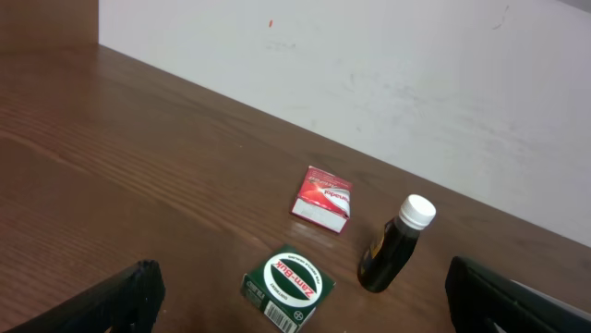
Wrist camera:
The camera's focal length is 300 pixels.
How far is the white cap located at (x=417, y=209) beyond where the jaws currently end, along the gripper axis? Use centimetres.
16.1 cm.
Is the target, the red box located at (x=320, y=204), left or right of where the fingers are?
Right.
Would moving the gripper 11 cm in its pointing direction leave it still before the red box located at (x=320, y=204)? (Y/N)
Y.
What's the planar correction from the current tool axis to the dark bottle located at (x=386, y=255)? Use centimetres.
Right by 8.8 cm / down by 13.9 cm.
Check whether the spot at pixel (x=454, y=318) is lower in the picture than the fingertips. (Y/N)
Y.
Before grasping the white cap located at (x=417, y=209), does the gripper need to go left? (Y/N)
N.
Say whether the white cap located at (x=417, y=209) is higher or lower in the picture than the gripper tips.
Higher.
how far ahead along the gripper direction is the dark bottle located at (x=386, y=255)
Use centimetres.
15.9 cm.
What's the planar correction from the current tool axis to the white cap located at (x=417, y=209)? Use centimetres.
Right by 11.1 cm / down by 8.5 cm.
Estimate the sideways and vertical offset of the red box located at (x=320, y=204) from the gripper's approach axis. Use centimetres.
Right by 2.7 cm / down by 13.0 cm.
